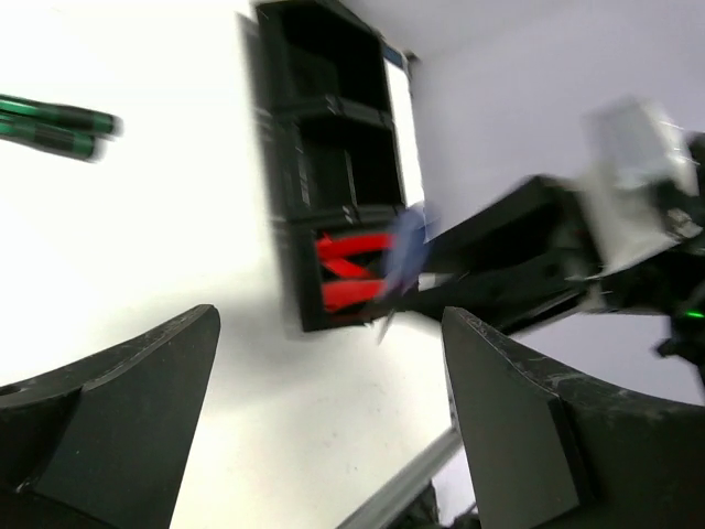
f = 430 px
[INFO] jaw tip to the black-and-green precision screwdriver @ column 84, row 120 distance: 0.285 m
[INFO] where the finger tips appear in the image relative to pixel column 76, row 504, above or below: above
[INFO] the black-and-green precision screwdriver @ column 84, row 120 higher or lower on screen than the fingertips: higher
